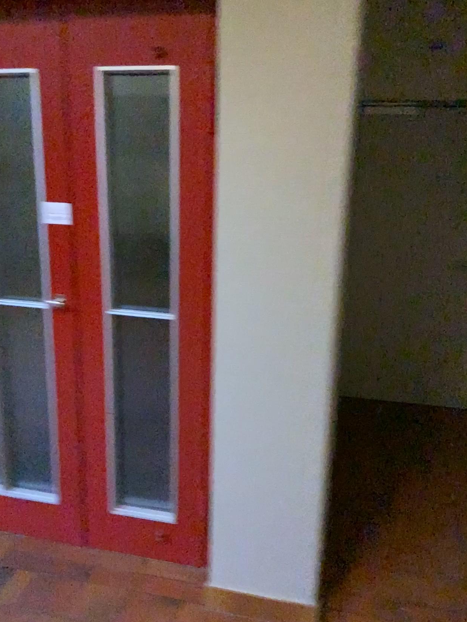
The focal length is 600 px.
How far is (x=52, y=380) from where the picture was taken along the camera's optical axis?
2.43 meters

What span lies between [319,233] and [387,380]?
8.85 feet

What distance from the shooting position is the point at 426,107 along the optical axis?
3888mm

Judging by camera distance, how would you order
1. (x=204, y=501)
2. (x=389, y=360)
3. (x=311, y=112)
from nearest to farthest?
(x=311, y=112)
(x=204, y=501)
(x=389, y=360)

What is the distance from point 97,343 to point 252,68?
3.85 ft

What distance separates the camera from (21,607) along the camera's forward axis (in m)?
2.21

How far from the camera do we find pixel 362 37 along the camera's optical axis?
384cm

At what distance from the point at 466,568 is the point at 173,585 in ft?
4.08

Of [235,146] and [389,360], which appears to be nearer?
[235,146]

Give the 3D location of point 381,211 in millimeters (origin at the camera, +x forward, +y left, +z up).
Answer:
(4090, -1004, 674)

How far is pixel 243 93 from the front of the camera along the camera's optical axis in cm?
182

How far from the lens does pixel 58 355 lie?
2.40m

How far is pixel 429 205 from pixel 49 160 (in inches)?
105

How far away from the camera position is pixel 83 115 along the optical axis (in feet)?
7.07

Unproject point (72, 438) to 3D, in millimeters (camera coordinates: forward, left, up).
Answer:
(2479, 673, -536)

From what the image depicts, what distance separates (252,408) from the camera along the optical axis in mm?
2062

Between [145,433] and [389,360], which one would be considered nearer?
[145,433]

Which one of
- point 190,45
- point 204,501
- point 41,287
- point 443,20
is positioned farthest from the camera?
point 443,20

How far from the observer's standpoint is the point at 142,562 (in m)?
2.48

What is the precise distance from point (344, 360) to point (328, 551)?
1939mm

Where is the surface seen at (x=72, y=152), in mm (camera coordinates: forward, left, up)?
(2198, 592, 582)

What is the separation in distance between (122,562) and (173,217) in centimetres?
145

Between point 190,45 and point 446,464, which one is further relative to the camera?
point 446,464
